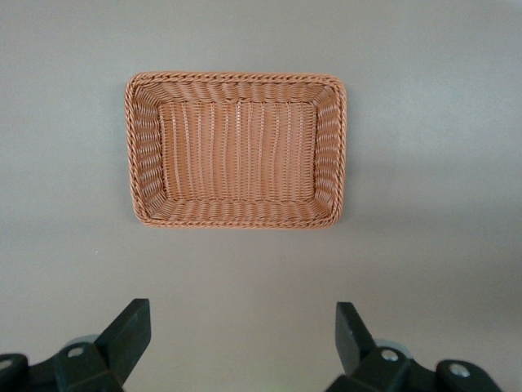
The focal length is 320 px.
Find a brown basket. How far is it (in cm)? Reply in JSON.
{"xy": [232, 150], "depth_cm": 56.0}
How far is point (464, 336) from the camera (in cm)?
64.2
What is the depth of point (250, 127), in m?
0.55
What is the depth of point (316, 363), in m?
0.65
